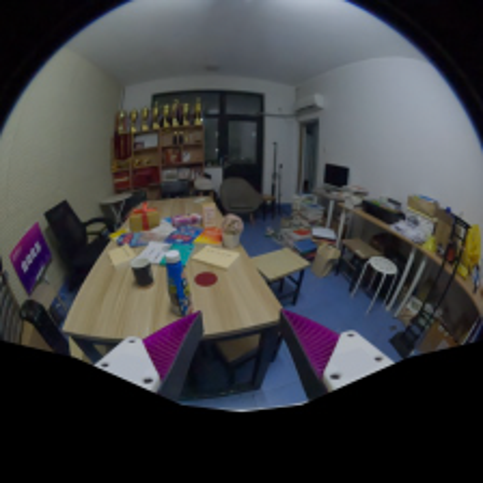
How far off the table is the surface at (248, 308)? Its height is 0.0 cm.
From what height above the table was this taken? It's 48.4 cm up.
